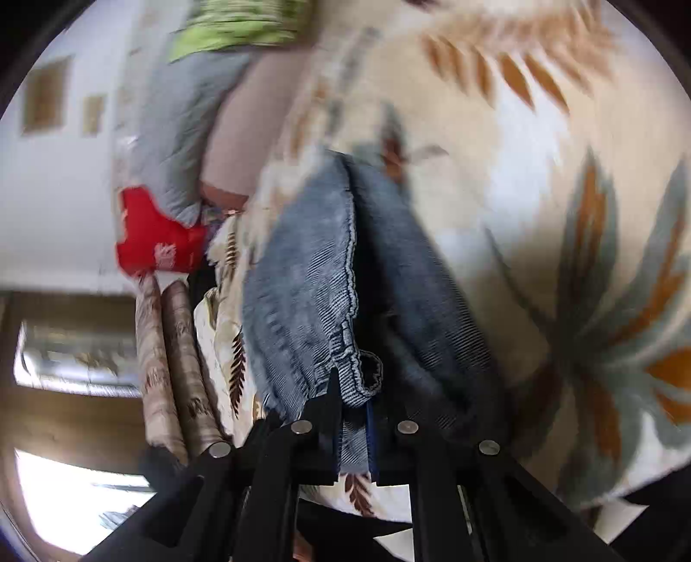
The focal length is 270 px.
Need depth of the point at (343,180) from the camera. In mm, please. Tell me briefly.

I'd say 146 millimeters.

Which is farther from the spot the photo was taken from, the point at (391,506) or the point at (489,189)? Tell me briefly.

The point at (391,506) is the farther one.

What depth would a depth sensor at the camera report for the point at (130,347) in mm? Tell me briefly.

1021 millimeters or so.

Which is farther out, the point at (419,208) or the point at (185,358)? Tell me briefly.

That would be the point at (185,358).

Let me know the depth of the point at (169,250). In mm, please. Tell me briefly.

Its depth is about 727 millimeters.

